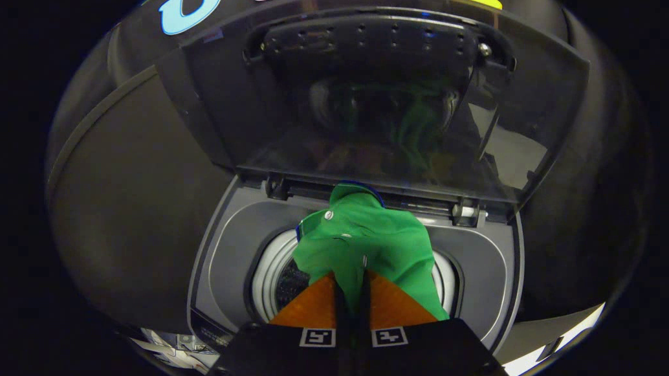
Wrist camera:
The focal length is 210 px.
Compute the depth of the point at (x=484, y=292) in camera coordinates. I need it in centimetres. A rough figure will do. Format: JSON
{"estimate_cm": 16}
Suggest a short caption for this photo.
Gripper holding green cloth at a washer
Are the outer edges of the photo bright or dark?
Mostly dark
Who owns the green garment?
Can't tell from the photo
